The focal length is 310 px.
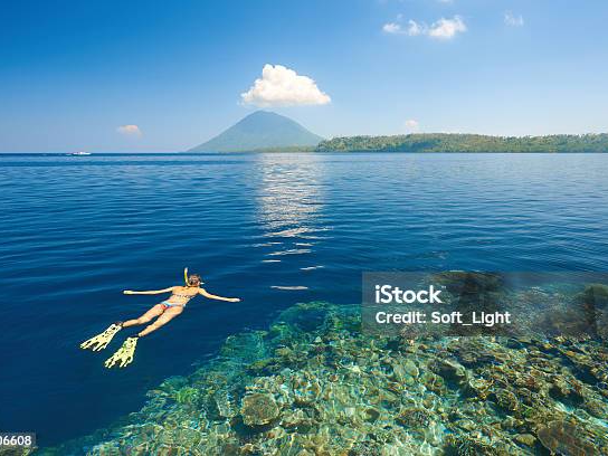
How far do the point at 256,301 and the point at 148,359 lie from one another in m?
4.67

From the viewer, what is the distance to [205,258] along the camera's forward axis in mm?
17594

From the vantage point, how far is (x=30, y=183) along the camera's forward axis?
2084 inches

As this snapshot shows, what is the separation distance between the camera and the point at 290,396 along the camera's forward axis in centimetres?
876

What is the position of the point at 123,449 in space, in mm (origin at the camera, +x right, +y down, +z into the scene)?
(-4131, 5076, 7143)

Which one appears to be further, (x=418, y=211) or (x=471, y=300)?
(x=418, y=211)

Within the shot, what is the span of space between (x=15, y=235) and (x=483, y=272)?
96.0 ft

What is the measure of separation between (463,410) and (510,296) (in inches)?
290

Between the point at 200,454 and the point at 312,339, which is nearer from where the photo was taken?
the point at 200,454

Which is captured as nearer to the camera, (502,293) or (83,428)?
(83,428)

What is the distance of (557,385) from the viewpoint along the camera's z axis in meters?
8.91

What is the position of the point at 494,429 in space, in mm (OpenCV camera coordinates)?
(4641, 4922, 7719)

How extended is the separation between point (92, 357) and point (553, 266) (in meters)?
21.0

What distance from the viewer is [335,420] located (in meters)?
8.08

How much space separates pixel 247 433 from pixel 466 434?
17.5 ft

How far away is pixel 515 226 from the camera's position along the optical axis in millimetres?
24577

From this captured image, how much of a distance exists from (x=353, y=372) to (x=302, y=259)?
339 inches

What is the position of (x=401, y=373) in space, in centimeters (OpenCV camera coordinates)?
(296, 443, 957)

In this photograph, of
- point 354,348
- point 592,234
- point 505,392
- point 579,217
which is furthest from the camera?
point 579,217

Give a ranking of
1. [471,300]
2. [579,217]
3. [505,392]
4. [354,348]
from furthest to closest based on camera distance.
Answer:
[579,217], [471,300], [354,348], [505,392]

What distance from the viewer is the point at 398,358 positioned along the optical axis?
10213 mm

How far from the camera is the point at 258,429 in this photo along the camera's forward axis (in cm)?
776

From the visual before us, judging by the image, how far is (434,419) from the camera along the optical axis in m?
8.15
